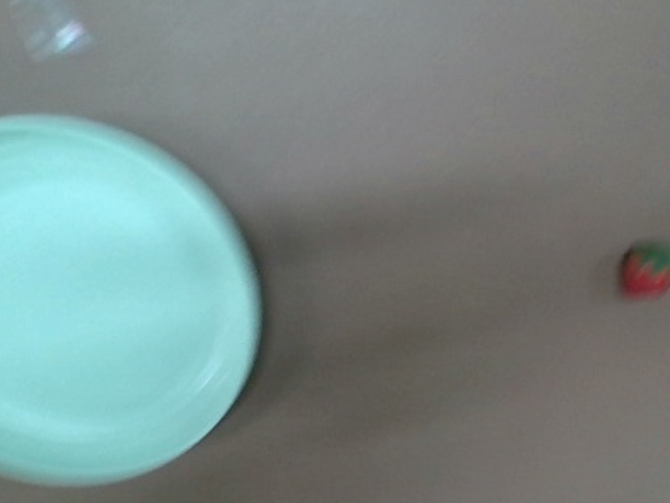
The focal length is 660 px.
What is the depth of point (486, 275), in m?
0.40
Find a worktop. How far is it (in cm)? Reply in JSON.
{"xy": [554, 94], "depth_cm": 37.5}
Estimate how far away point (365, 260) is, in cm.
38.9
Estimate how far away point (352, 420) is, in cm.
42.1
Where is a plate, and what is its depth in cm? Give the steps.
Location: (51, 292)
Edge pixels: (67, 118), (67, 485)
Size in the image = 485 − 118 = 367 px
Actual size ≈ 20.4 cm
Depth = focal length × actual size / size in the image = 660 × 20.4 / 367 = 36.7 cm
